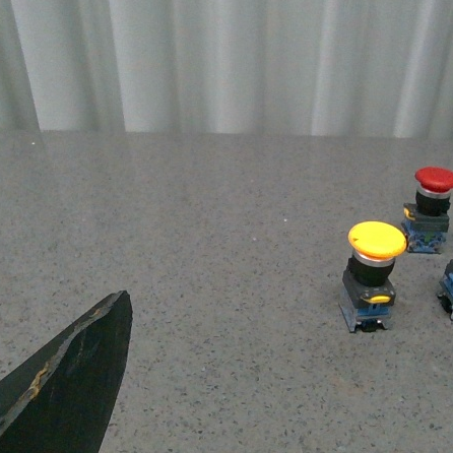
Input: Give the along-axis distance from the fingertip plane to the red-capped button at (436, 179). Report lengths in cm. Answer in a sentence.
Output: Depth-wise, along the approach, the red-capped button at (436, 179) lies in front of the fingers by 24.3 centimeters.
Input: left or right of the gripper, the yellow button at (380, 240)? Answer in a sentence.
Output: Relative to the gripper, the yellow button at (380, 240) is on the right.
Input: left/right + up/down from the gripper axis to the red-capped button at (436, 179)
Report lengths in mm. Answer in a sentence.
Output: The in-plane displacement from the gripper axis to the red-capped button at (436, 179) amounts to 150 millimeters to the right and 80 millimeters down.
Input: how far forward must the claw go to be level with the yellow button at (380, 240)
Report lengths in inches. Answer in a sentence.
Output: Depth-wise, along the approach, the yellow button at (380, 240) lies in front of the fingers by 5.8 inches.
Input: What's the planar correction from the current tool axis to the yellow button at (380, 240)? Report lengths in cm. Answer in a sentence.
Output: The alignment correction needed for the yellow button at (380, 240) in gripper coordinates is 7.5 centimeters to the right and 8.0 centimeters down.
